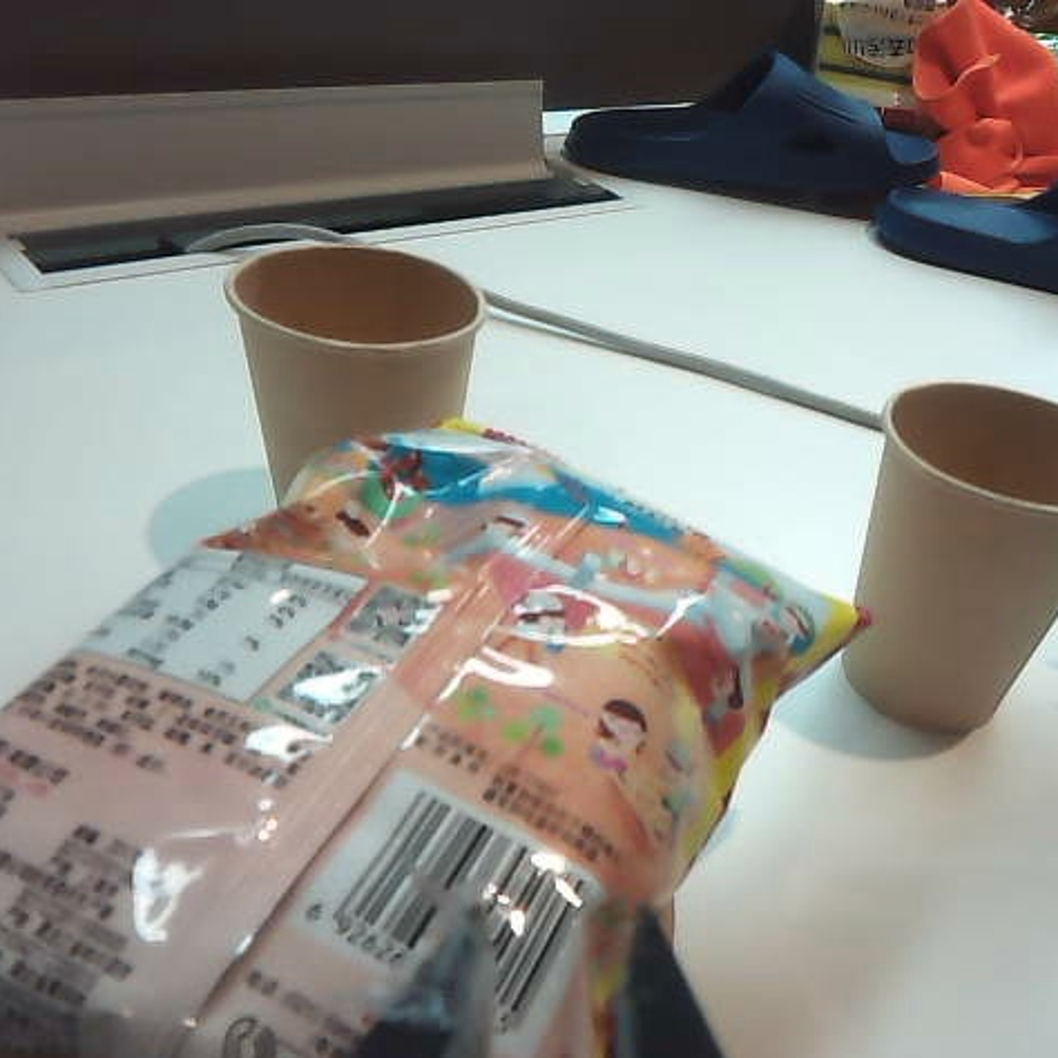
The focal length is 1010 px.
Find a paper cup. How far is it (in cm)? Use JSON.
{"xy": [976, 597], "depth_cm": 28.5}
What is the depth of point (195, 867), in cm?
13.3
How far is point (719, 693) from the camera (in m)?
0.187
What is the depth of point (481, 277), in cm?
56.4
